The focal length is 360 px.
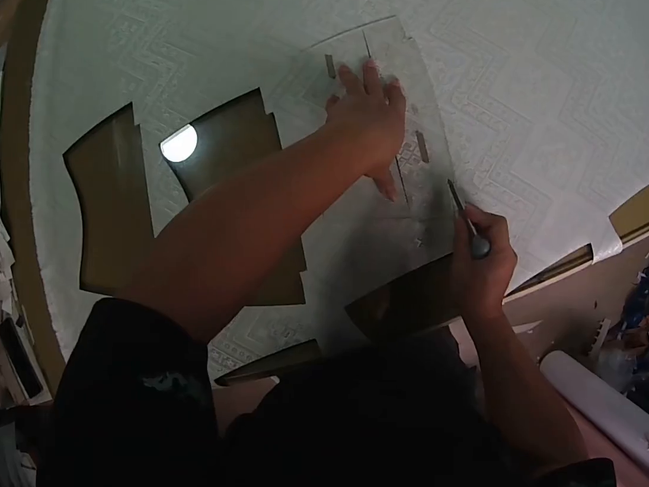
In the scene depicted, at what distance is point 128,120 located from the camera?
0.462 m

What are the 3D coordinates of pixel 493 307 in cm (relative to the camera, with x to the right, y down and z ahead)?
(18.7, 7.6, 37.5)

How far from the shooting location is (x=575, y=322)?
1303mm

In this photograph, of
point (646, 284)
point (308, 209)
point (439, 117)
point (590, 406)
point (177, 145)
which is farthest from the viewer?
point (177, 145)

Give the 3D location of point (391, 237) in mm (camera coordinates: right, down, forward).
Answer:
(81, -7, 436)

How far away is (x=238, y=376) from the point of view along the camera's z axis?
1.542ft

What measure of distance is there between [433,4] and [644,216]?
18.56 inches

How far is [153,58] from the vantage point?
45.7 cm

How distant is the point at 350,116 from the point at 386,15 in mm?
231

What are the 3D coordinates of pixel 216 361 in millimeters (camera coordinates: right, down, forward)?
(-151, 159, 465)

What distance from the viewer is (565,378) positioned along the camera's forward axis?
3.463ft

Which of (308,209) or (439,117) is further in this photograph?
(439,117)

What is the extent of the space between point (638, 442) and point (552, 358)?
0.580 meters

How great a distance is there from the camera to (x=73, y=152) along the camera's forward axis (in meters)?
0.476

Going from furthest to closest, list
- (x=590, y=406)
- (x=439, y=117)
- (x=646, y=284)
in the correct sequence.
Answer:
(x=646, y=284)
(x=590, y=406)
(x=439, y=117)

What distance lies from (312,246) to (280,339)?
0.127m

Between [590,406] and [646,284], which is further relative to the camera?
[646,284]

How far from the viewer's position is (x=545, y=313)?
4.189 ft

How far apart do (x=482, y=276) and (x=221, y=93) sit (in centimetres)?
40.1

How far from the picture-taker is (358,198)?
0.436 metres

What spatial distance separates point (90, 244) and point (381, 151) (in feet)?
1.482

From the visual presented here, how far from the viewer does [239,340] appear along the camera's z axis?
0.461 m
